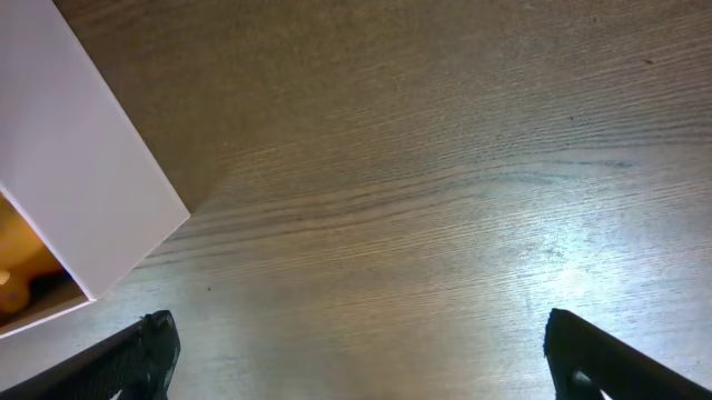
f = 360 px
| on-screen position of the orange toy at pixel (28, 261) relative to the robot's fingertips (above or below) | above |
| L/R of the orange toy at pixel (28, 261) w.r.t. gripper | left |
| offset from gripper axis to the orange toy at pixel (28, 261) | left: 218 mm, then down: 67 mm |
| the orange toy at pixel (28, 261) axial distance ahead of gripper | 127 mm |
